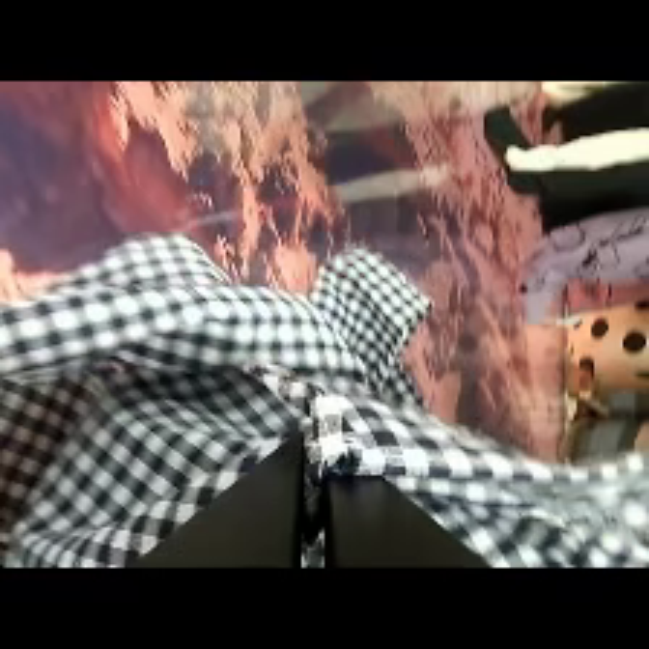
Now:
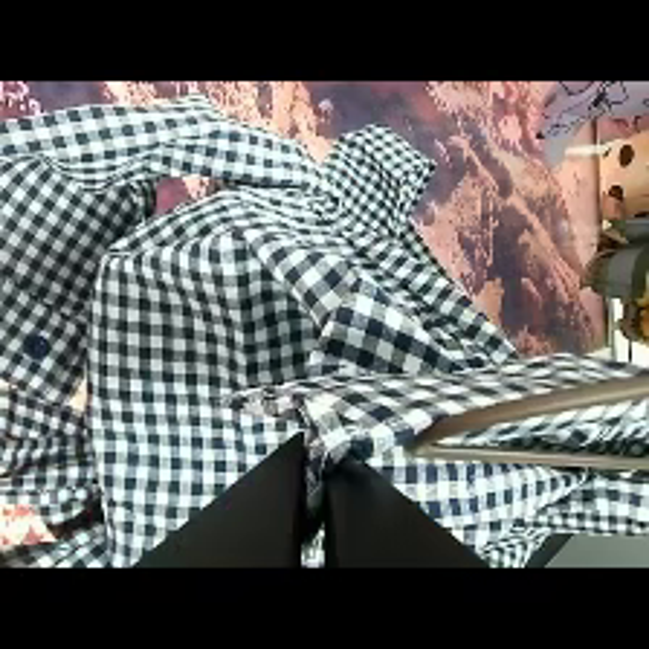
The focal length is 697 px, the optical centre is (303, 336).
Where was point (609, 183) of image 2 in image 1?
[580, 355]
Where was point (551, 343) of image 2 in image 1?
hidden
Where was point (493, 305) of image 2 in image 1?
hidden
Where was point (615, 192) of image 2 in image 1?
[586, 365]
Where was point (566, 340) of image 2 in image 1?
hidden
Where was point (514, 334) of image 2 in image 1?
hidden
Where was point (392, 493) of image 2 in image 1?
on the gripper
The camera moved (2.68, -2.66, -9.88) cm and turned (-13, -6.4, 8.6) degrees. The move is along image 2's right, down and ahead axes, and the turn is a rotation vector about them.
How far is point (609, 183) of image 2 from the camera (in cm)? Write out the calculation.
Match in image 1: (580, 355)
Lens distortion: small
With the camera's turn undone = (580, 355) rotated by (13, 6.4, -8.6) degrees = (671, 140)
Disparity in x = 671 - 609 = 62 px
Pixels from centre = 671 - 303 = 368 px
Depth = (focal length · move right - pixels from centre · move ahead) / disparity = (697 · 2.68 - 368 · (-9.88)) / 62 = (1867.96 - (-3635.84)) / 62 = 5503.8 / 62 = 88.8 cm
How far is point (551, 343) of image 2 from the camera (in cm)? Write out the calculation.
Match in image 1: hidden, so can't triangulate
Depth ≈ 82.5 cm
